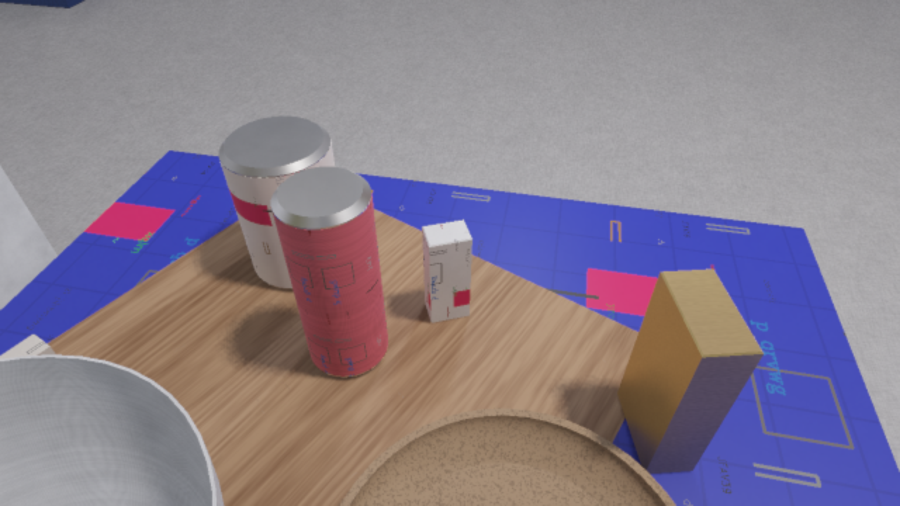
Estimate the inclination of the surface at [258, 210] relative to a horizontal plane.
90 deg

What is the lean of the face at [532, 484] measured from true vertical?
90 deg

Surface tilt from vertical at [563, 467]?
65 deg

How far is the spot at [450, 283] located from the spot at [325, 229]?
0.122m

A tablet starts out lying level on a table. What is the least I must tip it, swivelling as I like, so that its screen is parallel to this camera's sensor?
48 deg

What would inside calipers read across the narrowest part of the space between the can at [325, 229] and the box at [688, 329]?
0.153m

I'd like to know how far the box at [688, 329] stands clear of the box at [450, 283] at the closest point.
0.114m

